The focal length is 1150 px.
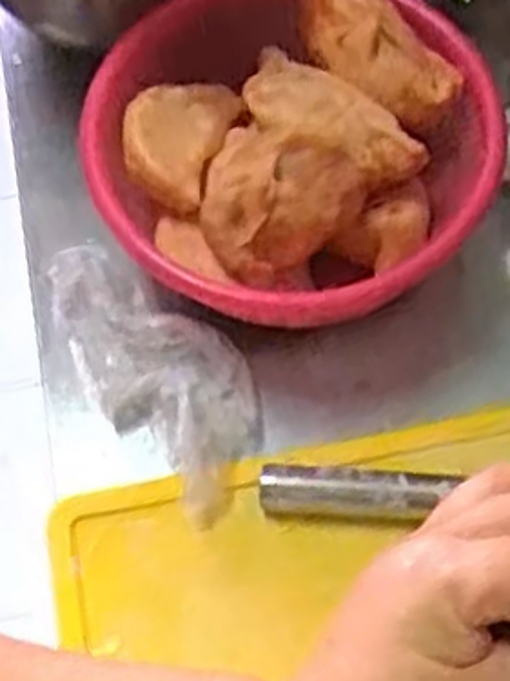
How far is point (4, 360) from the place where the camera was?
164.2cm

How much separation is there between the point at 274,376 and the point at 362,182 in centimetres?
11.9

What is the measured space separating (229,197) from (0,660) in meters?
0.285

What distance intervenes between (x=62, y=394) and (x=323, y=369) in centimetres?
14.4

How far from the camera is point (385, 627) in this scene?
350 millimetres

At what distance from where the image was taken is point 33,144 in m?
0.706

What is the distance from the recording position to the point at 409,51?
1.984 ft

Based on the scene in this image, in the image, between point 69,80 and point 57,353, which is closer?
point 57,353

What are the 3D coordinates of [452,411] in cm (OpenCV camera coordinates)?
(10.8, 3.9, 62.3)

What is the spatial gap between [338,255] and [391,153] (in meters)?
0.065

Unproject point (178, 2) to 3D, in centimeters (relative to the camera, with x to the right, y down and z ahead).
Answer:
(-4.2, -18.7, 64.4)

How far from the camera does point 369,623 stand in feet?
1.160

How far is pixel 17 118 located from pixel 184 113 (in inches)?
5.70

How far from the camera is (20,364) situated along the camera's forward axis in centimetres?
163.8

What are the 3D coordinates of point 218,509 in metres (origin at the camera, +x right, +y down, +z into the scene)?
(-0.019, 0.087, 0.592)

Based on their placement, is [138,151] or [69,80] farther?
[69,80]

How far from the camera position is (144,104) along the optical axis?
24.36 inches

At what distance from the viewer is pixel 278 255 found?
0.586 metres

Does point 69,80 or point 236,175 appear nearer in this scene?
point 236,175

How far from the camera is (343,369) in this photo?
2.060 ft

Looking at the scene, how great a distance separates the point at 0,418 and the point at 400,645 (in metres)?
1.236
